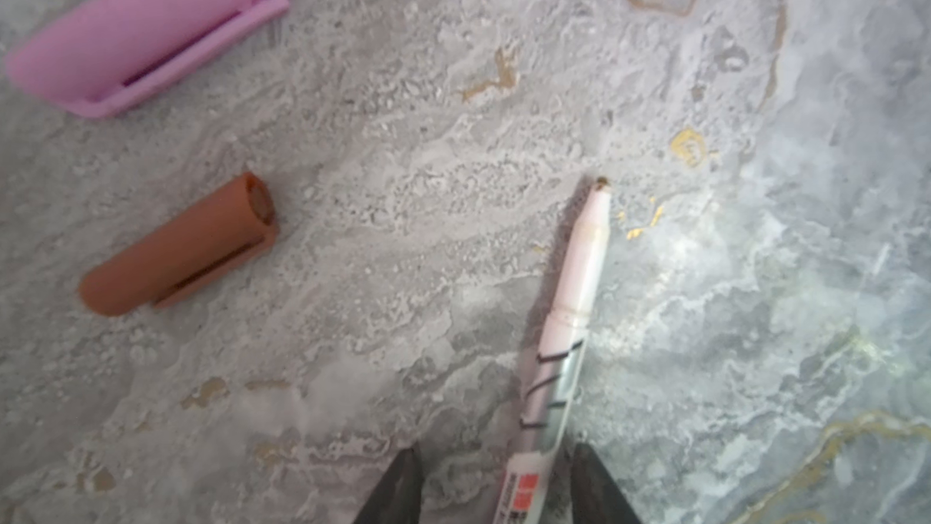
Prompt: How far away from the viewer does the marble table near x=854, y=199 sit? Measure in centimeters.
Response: Around 9.5 centimeters.

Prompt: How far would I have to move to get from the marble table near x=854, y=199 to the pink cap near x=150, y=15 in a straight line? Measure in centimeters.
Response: Around 15.8 centimeters.

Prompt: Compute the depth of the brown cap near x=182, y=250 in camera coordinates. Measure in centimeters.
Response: Around 8.2 centimeters.

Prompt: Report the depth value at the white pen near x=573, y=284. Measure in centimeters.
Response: Around 8.7 centimeters.

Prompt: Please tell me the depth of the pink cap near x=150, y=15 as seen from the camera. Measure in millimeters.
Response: Around 78 millimeters.

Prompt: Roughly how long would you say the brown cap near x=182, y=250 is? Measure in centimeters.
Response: Around 4.2 centimeters.

